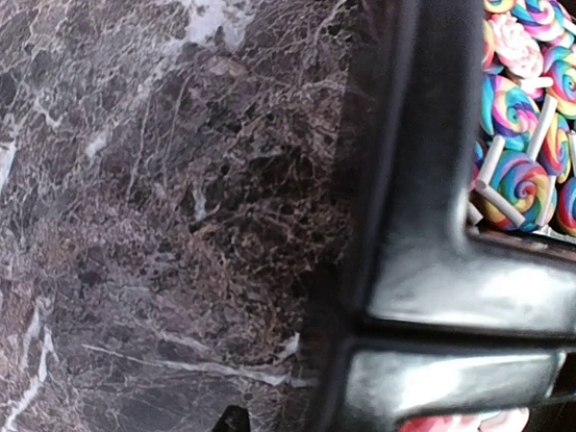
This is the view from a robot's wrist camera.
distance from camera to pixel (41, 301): 10.7 cm.
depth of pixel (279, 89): 10.5 cm.
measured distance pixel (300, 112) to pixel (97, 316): 9.7 cm.
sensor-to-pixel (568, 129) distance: 9.8 cm.
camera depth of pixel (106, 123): 10.3 cm.
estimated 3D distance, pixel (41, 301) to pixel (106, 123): 7.0 cm.
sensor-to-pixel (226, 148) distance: 10.6 cm.
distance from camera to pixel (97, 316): 10.9 cm.
